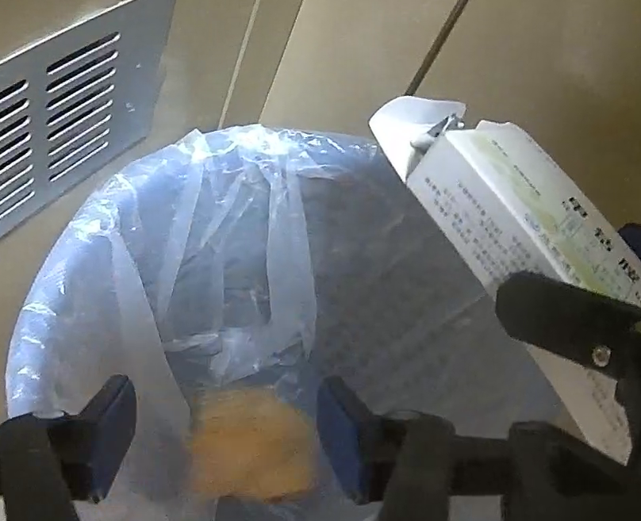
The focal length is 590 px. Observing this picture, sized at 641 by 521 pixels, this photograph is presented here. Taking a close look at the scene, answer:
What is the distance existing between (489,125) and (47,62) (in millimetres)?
146

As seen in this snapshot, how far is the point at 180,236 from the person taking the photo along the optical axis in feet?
0.977

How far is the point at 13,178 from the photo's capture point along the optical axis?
0.197m

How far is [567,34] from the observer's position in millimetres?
216

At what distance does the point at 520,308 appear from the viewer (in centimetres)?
14.7

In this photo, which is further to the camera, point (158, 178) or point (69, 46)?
point (158, 178)

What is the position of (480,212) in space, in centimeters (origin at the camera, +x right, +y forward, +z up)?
(4.6, 16.6, 1.4)

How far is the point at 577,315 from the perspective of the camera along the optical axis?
0.134 metres

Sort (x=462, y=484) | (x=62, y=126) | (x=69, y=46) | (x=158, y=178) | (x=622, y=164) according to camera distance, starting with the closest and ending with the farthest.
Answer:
1. (x=462, y=484)
2. (x=69, y=46)
3. (x=62, y=126)
4. (x=622, y=164)
5. (x=158, y=178)

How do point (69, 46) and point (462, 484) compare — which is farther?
point (69, 46)

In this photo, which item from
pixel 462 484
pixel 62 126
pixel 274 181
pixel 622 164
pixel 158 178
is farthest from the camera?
pixel 274 181

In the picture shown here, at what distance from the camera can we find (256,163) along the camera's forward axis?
0.939ft

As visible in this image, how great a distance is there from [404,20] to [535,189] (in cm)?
12.6

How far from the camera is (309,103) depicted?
1.067ft

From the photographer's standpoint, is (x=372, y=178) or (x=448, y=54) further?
(x=372, y=178)

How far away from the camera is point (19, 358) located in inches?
8.22

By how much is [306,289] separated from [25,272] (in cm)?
16.5

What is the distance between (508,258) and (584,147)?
114 mm

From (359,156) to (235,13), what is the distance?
0.093 metres

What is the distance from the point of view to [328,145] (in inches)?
11.47

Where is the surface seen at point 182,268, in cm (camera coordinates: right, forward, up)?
(-7.6, 32.0, -0.4)

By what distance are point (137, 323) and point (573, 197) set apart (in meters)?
0.224

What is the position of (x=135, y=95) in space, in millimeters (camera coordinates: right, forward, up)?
(-75, 228, 68)
